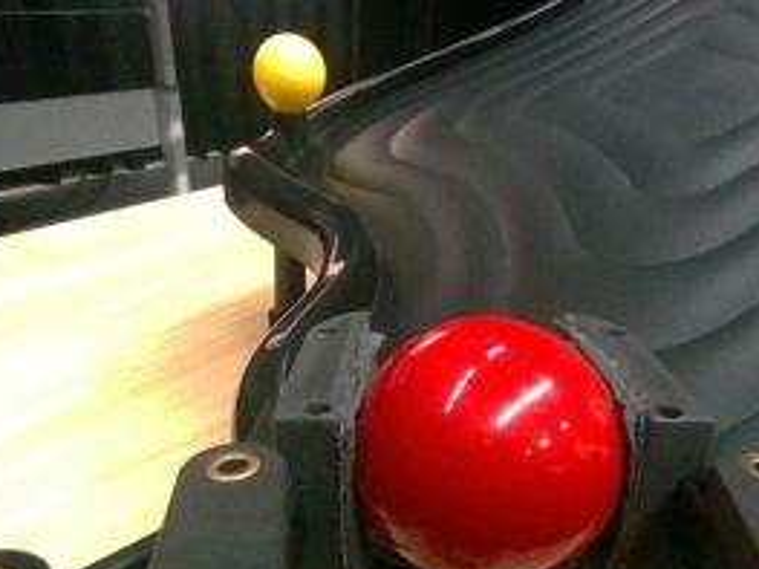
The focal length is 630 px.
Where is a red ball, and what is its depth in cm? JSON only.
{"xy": [489, 434], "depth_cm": 7.4}
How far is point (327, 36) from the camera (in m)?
2.11
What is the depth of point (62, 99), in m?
1.51
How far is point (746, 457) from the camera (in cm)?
7.3
